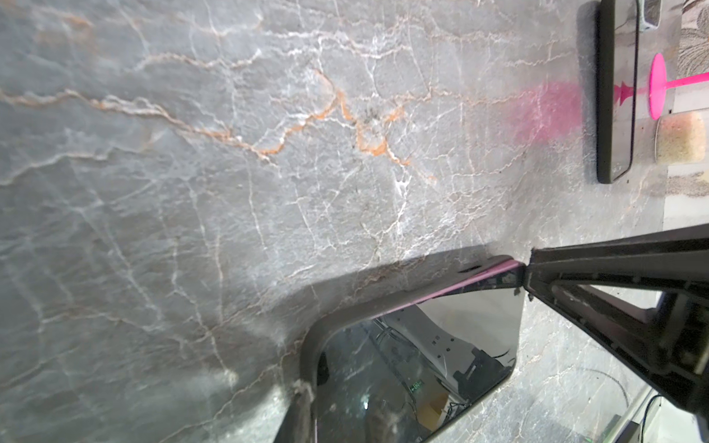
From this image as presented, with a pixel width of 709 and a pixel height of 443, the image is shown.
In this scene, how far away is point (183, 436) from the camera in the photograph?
85 mm

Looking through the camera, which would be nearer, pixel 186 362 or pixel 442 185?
pixel 186 362

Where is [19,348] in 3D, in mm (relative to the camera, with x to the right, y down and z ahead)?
(-76, 27, 64)

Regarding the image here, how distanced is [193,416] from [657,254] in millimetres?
199

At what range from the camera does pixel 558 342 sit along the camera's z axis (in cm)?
26.3

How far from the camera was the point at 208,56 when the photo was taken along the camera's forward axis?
0.283ft

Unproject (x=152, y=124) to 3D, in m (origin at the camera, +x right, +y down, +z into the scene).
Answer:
(-0.054, -0.024, 0.078)

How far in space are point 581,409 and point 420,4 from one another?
378 mm

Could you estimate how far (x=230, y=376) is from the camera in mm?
93

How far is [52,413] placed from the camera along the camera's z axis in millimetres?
67

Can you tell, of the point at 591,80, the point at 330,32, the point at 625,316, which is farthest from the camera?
the point at 591,80

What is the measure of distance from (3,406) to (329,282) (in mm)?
89

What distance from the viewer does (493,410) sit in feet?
0.65

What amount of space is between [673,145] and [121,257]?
1.960 feet

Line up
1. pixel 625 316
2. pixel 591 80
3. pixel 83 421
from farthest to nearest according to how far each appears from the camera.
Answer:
pixel 591 80
pixel 625 316
pixel 83 421

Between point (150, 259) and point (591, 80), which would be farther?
point (591, 80)

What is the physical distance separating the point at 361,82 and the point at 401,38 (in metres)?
0.03

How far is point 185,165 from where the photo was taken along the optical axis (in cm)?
8.4

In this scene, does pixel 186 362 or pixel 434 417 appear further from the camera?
pixel 434 417

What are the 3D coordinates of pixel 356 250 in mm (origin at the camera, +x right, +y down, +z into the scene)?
(1, 11, 123)

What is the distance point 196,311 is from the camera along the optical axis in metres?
0.09

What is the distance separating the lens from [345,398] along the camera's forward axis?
4.45 inches

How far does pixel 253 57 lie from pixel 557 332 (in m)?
0.29
